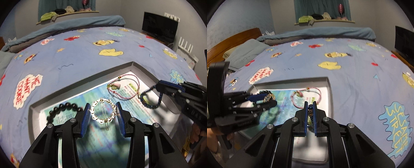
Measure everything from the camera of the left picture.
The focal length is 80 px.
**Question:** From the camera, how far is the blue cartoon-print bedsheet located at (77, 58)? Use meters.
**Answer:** 0.282 m.

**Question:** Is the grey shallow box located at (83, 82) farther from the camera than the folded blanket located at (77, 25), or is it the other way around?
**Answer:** The folded blanket.

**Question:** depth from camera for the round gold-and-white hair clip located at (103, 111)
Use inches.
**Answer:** 5.9 in.

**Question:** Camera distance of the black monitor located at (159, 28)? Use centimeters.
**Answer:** 84.9 cm.

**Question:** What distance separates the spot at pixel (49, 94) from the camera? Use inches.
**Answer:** 5.4 in.

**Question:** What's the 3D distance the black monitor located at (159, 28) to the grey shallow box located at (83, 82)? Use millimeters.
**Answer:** 1561 mm.

